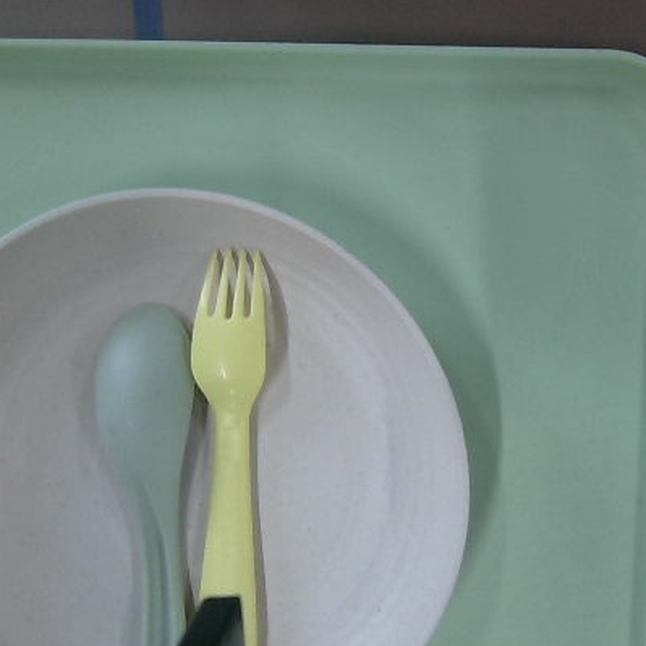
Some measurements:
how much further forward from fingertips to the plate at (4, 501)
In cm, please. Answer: Depth-wise, along the approach, the plate at (4, 501) lies in front of the fingers by 11.3 cm.
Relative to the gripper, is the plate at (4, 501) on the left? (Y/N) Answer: Y.
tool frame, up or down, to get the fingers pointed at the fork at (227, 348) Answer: In the tool frame, the vertical direction toward the fork at (227, 348) is up.
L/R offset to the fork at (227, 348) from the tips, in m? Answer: The side-to-side move that centers the gripper on the fork at (227, 348) is 0.072 m to the left.
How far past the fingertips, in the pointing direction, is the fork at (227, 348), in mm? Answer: Along where the gripper points, the separation between its tips and the fork at (227, 348) is 101 mm.
